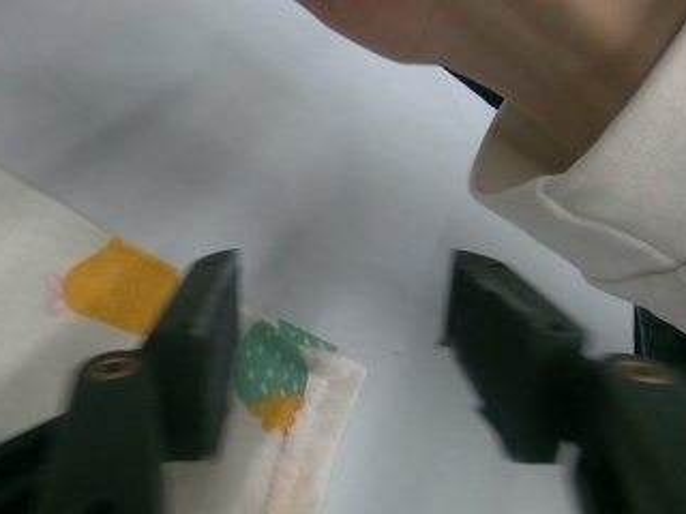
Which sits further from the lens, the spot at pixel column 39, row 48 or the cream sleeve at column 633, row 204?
the spot at pixel column 39, row 48
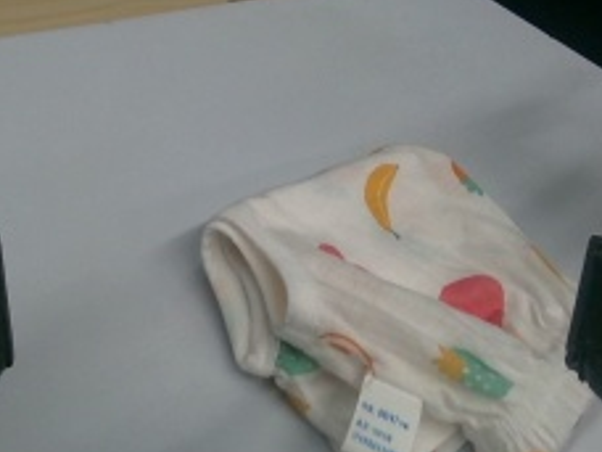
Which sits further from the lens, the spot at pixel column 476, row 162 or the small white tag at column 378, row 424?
the spot at pixel column 476, row 162
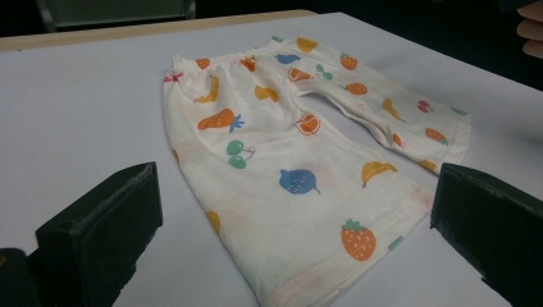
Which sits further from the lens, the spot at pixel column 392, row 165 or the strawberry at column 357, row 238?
the spot at pixel column 392, row 165
